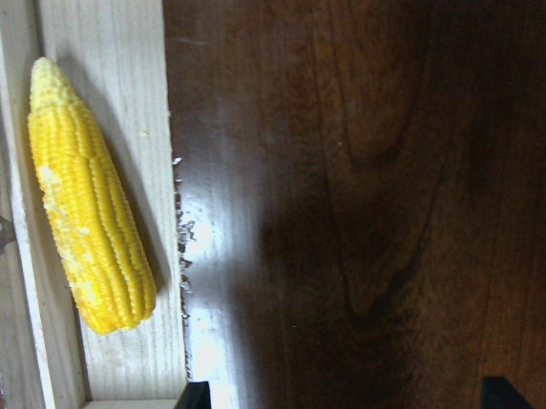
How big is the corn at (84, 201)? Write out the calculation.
Real size ≈ 15.3 cm
Edge pixels: (37, 60), (126, 328)
Apparent size = sqrt((126 - 37)^2 + (328 - 60)^2) = 282 px
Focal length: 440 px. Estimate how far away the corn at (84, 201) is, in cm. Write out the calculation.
Distance from the camera = focal length * real size / apparent size = 440 * 15.3 / 282 = 23.9 cm
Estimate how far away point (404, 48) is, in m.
0.218
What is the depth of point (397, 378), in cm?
24.9
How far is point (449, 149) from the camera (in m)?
0.228
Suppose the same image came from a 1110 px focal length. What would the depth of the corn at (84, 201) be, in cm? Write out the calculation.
Distance from the camera = focal length * real size / apparent size = 1110 * 15.3 / 282 = 60.2 cm
